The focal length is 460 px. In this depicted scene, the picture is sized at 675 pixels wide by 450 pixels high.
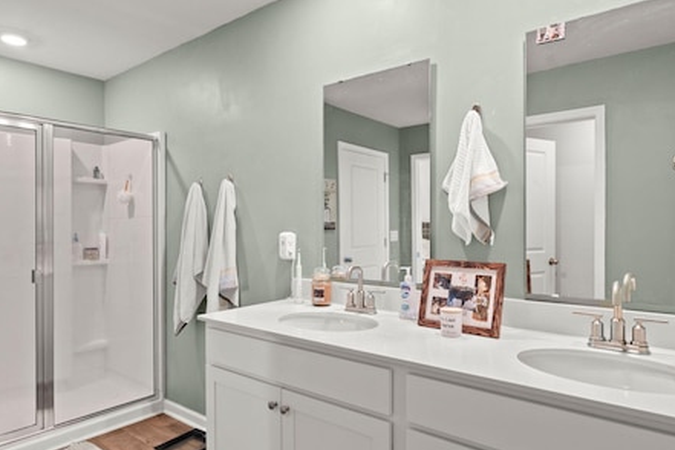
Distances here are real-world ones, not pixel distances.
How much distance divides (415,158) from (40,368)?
7.80 feet

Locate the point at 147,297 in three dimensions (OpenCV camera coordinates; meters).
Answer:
(-1.27, 0.49, 3.02)

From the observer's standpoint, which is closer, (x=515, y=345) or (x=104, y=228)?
(x=515, y=345)

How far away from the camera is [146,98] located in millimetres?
3245

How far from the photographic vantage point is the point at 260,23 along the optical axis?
8.19ft

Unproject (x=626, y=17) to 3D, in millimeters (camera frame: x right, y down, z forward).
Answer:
(870, -624, 1434)

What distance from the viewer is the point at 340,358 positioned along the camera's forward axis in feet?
4.63

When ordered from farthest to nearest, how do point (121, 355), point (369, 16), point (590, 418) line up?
1. point (121, 355)
2. point (369, 16)
3. point (590, 418)

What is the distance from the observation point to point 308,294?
87.7 inches

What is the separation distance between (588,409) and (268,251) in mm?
1734

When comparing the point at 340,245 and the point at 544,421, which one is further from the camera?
the point at 340,245

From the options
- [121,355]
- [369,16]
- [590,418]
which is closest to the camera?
[590,418]

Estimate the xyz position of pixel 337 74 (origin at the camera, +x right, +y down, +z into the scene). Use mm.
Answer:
(-3, -695, 2151)

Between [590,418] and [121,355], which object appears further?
[121,355]

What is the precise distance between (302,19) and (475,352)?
1.79 m

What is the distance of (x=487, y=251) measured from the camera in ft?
5.57

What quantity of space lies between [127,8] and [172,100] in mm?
641

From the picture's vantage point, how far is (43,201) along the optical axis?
258cm

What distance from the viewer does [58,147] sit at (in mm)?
2661

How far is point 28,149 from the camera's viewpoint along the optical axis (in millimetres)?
2524

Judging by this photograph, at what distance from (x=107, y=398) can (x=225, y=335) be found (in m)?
1.64

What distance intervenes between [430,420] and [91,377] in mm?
2386

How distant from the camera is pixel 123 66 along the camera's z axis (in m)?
3.35
